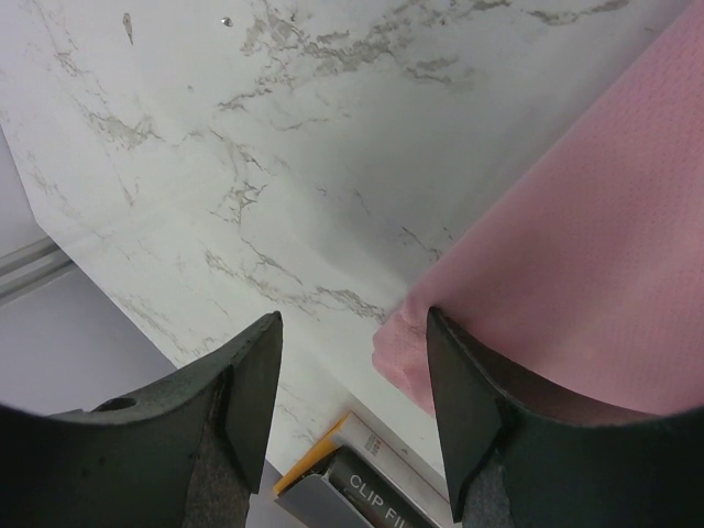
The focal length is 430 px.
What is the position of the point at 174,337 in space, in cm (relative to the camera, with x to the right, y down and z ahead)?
(-14.6, 5.7, 34.1)

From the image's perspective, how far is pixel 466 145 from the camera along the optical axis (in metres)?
0.112

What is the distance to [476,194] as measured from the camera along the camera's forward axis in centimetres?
11.8

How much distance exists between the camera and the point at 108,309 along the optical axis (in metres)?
0.448

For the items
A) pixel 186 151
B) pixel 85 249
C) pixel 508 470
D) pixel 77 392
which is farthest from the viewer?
pixel 77 392

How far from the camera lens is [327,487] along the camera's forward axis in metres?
0.199

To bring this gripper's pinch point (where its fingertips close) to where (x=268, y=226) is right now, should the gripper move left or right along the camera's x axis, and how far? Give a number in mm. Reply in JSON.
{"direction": "left", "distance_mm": 36}

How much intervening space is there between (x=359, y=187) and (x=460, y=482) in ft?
0.297

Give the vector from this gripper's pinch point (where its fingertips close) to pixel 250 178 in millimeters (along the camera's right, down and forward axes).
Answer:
(-42, -54, 26)

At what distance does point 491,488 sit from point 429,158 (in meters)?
0.083

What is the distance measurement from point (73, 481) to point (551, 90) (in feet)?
0.350

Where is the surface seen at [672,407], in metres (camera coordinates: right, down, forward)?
(0.084, 0.038, 0.114)

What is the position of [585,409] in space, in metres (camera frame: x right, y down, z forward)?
(0.035, 0.022, 0.066)

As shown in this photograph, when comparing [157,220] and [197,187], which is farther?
[157,220]

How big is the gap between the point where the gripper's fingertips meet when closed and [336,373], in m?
0.076

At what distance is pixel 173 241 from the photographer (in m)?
0.251

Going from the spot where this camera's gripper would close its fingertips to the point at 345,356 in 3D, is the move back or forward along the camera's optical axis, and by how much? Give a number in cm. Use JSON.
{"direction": "forward", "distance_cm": 5.3}

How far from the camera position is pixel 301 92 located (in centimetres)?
13.6

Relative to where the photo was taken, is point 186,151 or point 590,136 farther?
point 186,151

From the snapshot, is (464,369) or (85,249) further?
(85,249)

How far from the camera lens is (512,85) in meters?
0.098

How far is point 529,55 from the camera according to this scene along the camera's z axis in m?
0.093

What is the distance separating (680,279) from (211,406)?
0.102m

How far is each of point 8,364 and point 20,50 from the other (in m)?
0.289

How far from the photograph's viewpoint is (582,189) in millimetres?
96

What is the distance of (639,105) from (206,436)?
10.1 centimetres

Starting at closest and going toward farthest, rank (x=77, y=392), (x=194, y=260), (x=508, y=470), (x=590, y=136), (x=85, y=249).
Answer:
(x=508, y=470)
(x=590, y=136)
(x=194, y=260)
(x=85, y=249)
(x=77, y=392)
